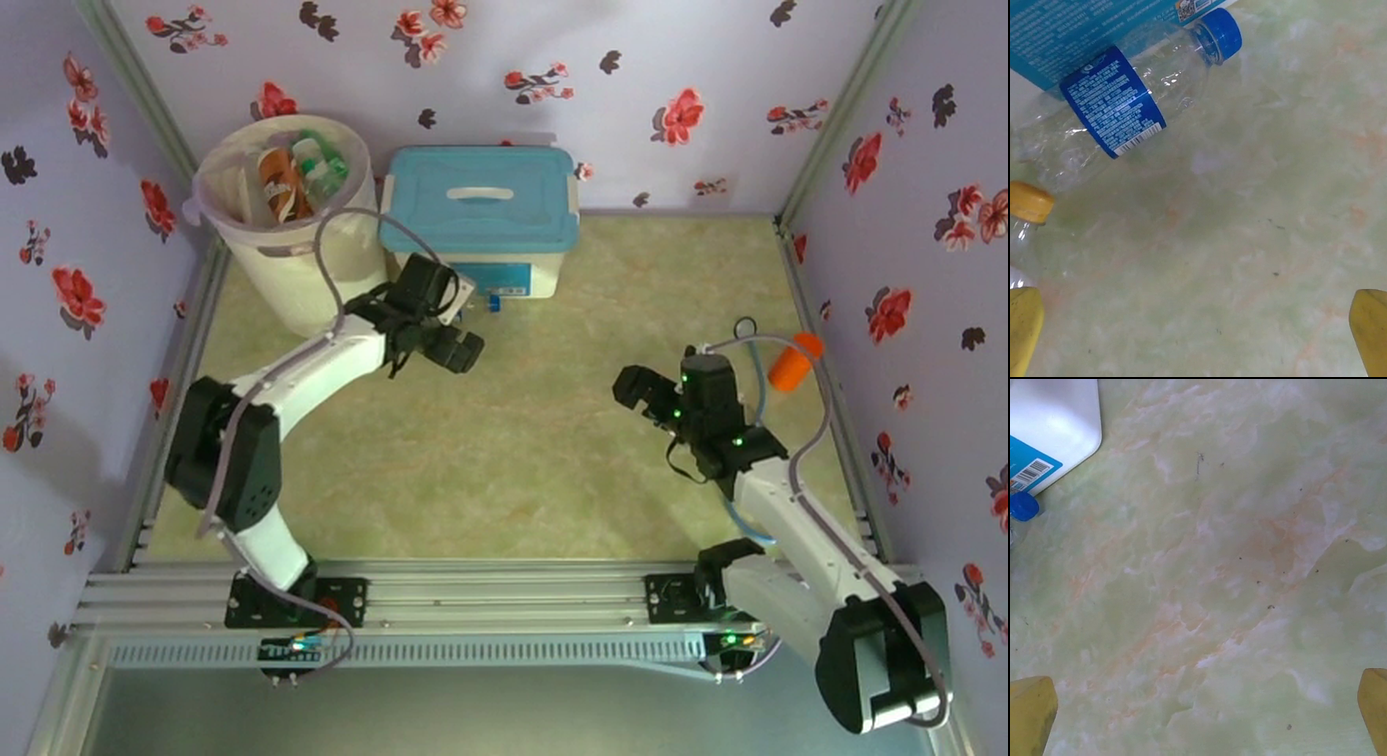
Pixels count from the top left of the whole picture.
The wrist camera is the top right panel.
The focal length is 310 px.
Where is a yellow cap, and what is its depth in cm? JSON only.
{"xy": [1019, 206], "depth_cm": 18.7}
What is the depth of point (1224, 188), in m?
0.213
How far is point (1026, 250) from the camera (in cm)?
20.9
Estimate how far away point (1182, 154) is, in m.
0.220
